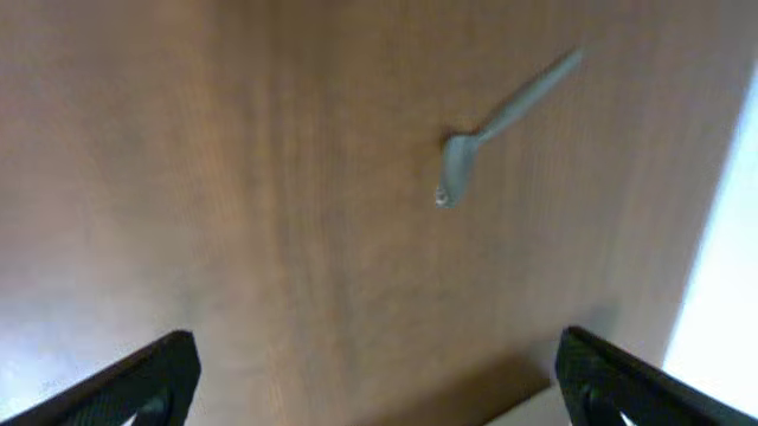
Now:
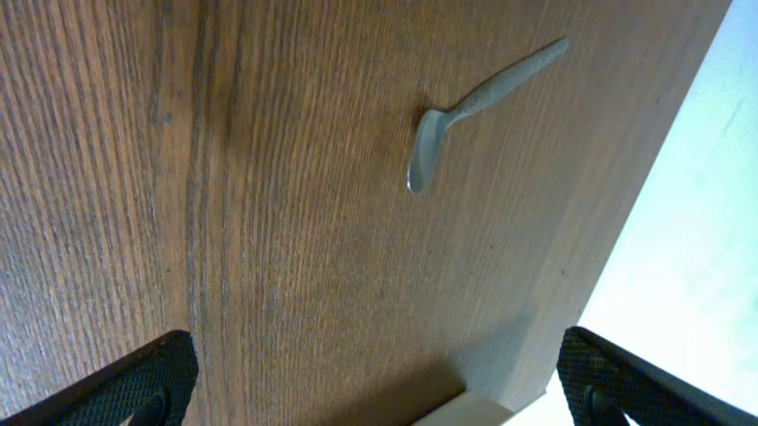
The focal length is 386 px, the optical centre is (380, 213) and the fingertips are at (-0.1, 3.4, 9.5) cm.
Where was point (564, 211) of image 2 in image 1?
[624, 202]
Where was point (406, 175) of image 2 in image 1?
[444, 192]
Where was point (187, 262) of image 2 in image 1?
[284, 280]
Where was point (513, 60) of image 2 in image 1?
[526, 80]
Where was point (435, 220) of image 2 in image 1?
[480, 225]
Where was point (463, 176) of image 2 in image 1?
[500, 184]
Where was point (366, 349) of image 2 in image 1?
[437, 344]
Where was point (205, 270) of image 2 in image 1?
[297, 284]
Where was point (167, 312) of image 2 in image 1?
[275, 318]
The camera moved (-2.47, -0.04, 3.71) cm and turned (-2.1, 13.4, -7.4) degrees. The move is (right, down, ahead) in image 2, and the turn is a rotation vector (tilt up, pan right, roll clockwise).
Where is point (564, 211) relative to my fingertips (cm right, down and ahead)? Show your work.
In image 1: (624, 202)
Lens distortion: small
With the camera's turn undone = (624, 202) rotated by (2.1, -13.4, 7.4) degrees = (513, 212)
Disparity in x = 513 − 564 = -51 px
Pixels from centre = 513 − 380 = 133 px
Depth = (focal length × move right − pixels from centre × move ahead) ÷ disparity = (386 × (-2.47) − 133 × 3.71) ÷ (-51) = (-953.42 − 493.43) ÷ (-51) = -1446.85 ÷ (-51) = 28.4 cm
Right of the camera = (x − centre x) × depth ÷ focal length = (564 − 380) × 28.4 ÷ 386 = 13.5 cm
Down from the camera = (y − centre y) × depth ÷ focal length = (211 − 213) × 28.4 ÷ 386 = -0.1 cm
From the fingertips = (right, down, depth) − fingertips = (13.5, -0.1, 28.4) − (-0.1, 3.4, 9.5) = (13.6, -3.5, 18.9) cm
Between the fingers? no
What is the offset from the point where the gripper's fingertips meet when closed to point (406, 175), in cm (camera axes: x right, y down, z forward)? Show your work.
In image 1: (444, 192)
Lens distortion: small
With the camera's turn undone = (444, 192) rotated by (2.1, -13.4, 7.4) degrees = (356, 181)
Disparity in x = 356 − 406 = -50 px
Pixels from centre = 356 − 380 = -24 px
Depth = (focal length × move right − pixels from centre × move ahead) ÷ disparity = (386 × (-2.47) − (-24) × 3.71) ÷ (-50) = (-953.42 − (-89.04)) ÷ (-50) = -864.38 ÷ (-50) = 17.3 cm
Right of the camera = (x − centre x) × depth ÷ focal length = (406 − 380) × 17.3 ÷ 386 = 1.2 cm
Down from the camera = (y − centre y) × depth ÷ focal length = (175 − 213) × 17.3 ÷ 386 = -1.7 cm
From the fingertips = (right, down, depth) − fingertips = (1.2, -1.7, 17.3) − (-0.1, 3.4, 9.5) = (1.3, -5.1, 7.8) cm
Between the fingers? no
